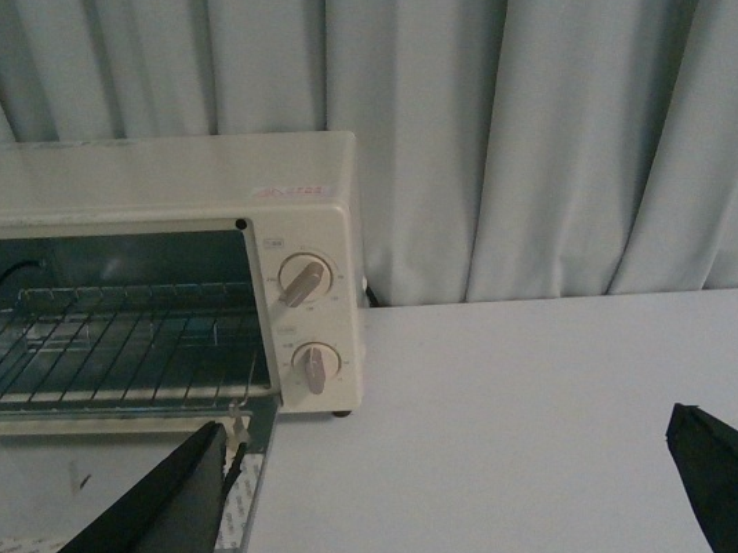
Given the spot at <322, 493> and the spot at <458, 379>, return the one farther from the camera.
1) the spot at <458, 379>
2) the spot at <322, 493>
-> 1
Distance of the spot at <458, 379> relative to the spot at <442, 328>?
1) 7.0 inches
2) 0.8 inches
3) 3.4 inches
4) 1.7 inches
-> 3
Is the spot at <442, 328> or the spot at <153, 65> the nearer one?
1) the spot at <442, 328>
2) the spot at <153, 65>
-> 2
